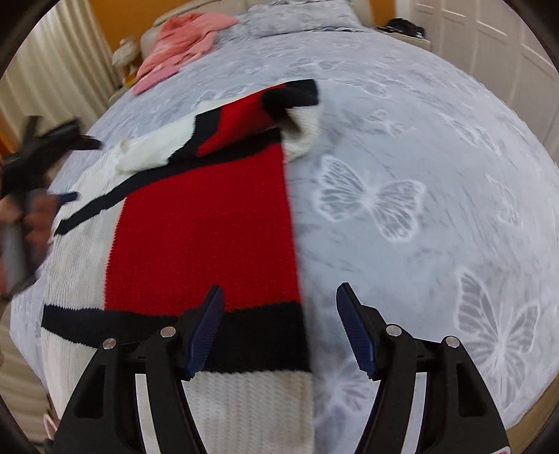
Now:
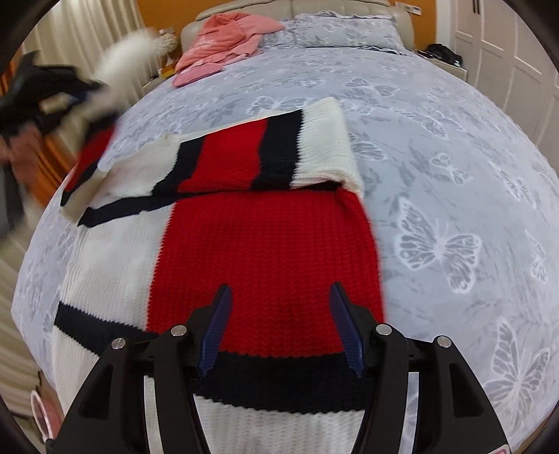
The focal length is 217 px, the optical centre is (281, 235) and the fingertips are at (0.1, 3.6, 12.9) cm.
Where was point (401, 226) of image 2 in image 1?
[322, 181]
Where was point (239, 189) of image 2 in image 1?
[175, 175]
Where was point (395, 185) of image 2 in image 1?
[319, 145]
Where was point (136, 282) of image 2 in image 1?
[98, 269]
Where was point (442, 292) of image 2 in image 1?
[374, 241]
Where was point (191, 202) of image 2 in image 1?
[139, 192]
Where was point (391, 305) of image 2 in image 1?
[309, 259]
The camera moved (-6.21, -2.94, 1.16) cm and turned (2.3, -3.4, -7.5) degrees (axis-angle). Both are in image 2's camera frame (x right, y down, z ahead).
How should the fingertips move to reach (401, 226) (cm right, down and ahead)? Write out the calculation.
Match in image 1: (322, 181)
Lens distortion: too large to triangulate
Depth ≈ 19.6 cm
Right of the camera ≈ 12.2 cm
Down from the camera ≈ -0.9 cm
From the fingertips = (right, down, depth) - fingertips = (12.2, -0.9, 19.6) - (0.1, 3.6, 12.9) = (12.1, -4.5, 6.7) cm
Between the fingers? no
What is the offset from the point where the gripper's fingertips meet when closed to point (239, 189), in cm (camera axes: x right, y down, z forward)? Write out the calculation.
Match in image 1: (175, 175)
Lens distortion: too large to triangulate
Depth ≈ 24.0 cm
Right of the camera = (x - centre x) * depth / focal length = (239 - 281) * 24.0 / 217 = -4.6 cm
Down from the camera = (y - centre y) * depth / focal length = (189 - 235) * 24.0 / 217 = -5.1 cm
From the fingertips = (right, down, depth) - fingertips = (-4.6, -5.1, 24.0) - (0.1, 3.6, 12.9) = (-4.7, -8.7, 11.1) cm
Between the fingers? no
